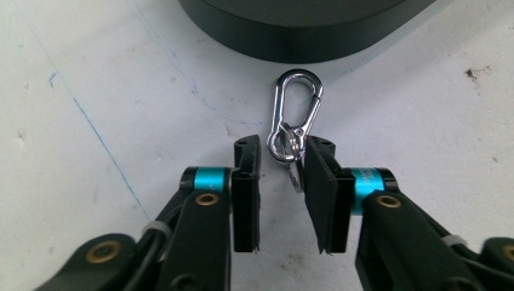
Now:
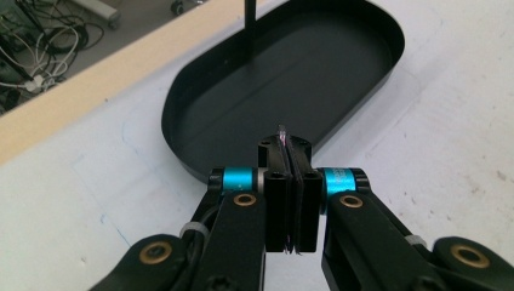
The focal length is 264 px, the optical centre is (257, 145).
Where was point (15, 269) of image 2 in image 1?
out of view
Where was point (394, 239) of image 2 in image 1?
on the gripper
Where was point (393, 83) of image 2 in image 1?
out of view
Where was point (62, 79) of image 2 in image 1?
out of view
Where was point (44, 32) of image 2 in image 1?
out of view
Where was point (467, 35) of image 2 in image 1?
out of view
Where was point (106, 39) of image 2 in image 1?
out of view
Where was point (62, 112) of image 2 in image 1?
out of view
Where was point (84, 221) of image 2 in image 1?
[24, 79]
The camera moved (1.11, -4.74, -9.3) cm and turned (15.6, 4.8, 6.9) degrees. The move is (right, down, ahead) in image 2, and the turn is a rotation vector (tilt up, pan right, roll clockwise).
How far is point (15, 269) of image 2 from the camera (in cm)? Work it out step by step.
Same point in image 1: out of view, so can't triangulate
Estimated depth ≈ 20.8 cm
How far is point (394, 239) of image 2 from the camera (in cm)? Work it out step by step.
Same point in image 1: it moves with the camera, so can't triangulate
Estimated depth ≈ 5.8 cm
